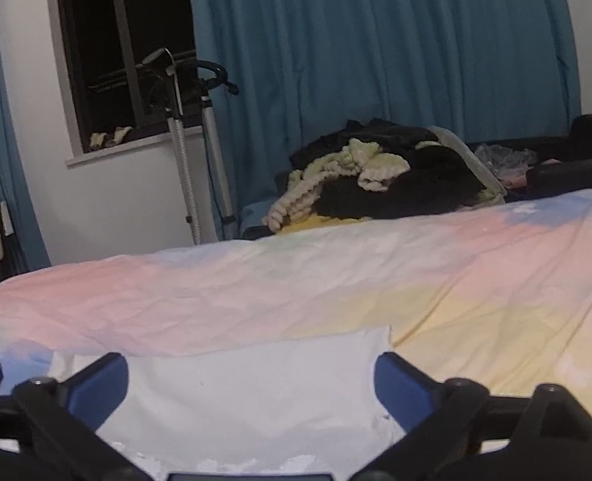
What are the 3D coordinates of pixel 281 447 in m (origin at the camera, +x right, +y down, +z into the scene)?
(-0.008, 0.152, 0.286)

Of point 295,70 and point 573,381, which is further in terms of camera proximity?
point 295,70

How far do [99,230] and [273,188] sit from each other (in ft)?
2.765

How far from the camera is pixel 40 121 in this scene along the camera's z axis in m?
1.689

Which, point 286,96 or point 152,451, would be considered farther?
point 286,96

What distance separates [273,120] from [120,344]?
135.8 centimetres

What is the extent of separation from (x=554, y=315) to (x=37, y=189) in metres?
2.087

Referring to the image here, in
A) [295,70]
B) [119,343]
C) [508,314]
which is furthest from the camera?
[295,70]

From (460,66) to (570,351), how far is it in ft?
5.063

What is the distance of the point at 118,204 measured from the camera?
5.915ft

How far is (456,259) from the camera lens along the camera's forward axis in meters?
0.579

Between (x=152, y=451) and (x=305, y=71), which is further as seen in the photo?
(x=305, y=71)

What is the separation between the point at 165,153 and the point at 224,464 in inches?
64.72

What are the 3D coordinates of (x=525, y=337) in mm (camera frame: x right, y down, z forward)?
(235, 94, 378)

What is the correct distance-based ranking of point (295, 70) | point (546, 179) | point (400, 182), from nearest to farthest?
point (546, 179), point (400, 182), point (295, 70)

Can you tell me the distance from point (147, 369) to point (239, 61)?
4.801 ft

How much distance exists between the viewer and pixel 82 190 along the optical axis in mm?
1788

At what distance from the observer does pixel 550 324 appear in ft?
1.285

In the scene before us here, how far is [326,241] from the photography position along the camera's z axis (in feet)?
2.388

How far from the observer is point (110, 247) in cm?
185.3

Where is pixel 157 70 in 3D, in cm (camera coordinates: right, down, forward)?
(-45.9, -58.4, 131.1)

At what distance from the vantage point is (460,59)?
1.571 m

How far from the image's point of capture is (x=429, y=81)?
161.7cm
